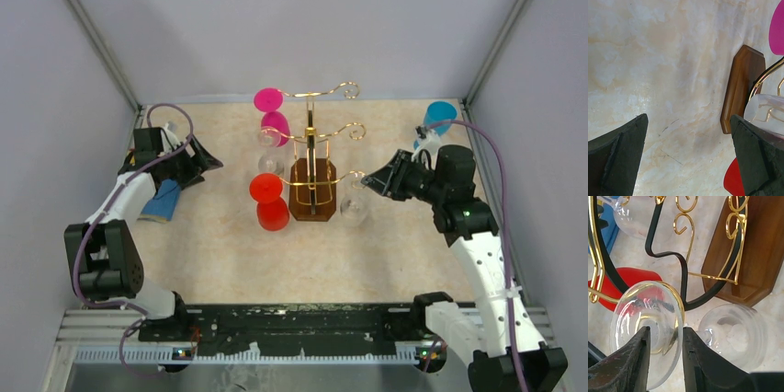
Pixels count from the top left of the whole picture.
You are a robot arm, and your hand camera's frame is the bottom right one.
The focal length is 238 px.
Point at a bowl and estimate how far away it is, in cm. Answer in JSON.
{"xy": [733, 336], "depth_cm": 39.4}
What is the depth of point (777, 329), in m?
0.35
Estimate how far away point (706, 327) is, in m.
0.43
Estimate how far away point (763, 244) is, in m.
0.37
